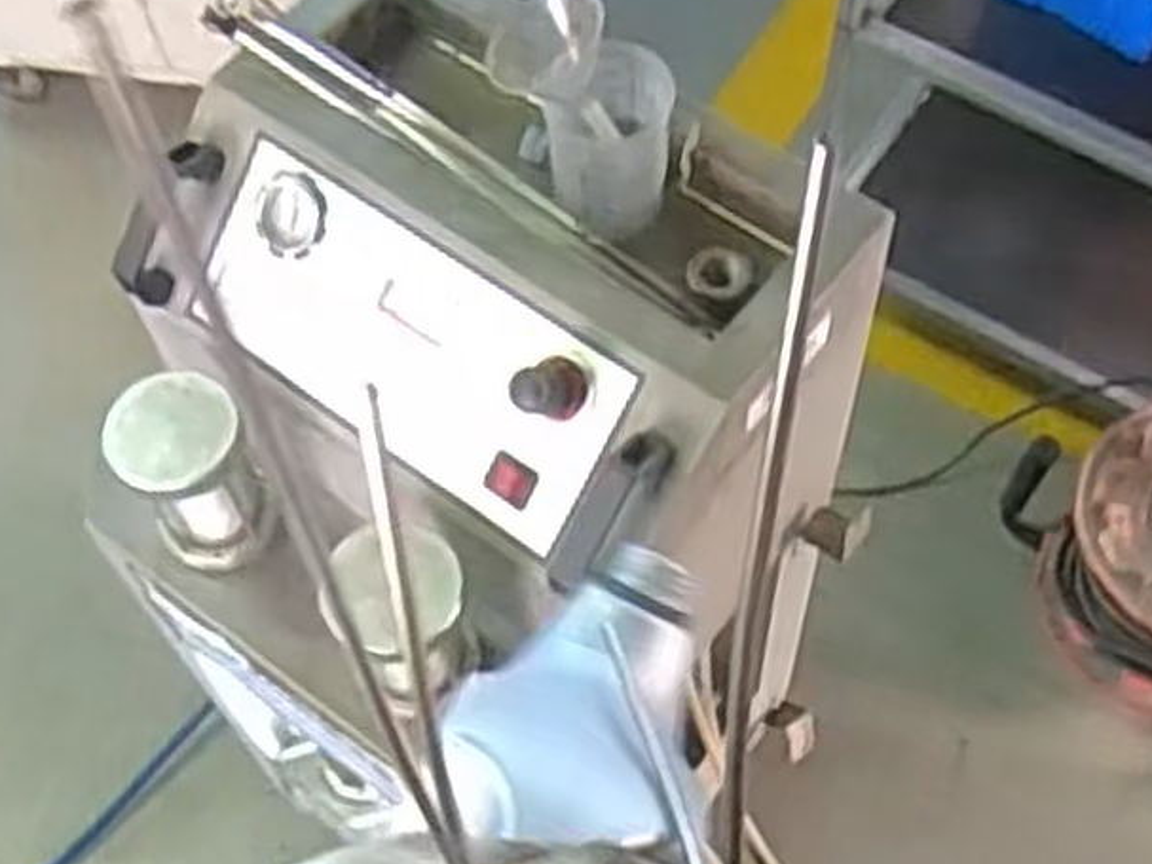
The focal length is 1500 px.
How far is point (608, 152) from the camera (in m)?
0.85
